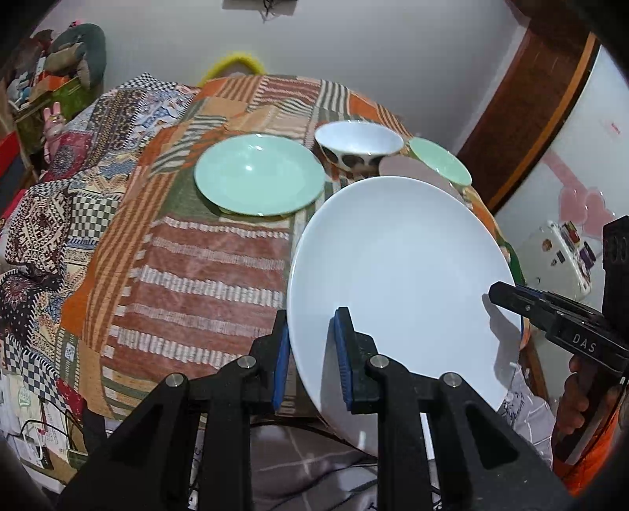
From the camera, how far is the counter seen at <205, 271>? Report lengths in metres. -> 0.229m
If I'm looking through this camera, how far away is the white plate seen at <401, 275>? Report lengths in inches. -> 6.0in
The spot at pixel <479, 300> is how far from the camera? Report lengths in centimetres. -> 15.9cm
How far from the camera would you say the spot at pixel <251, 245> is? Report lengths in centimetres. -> 25.9cm
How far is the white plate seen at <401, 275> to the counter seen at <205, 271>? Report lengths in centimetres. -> 18.7cm
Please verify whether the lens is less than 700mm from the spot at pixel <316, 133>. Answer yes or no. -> yes
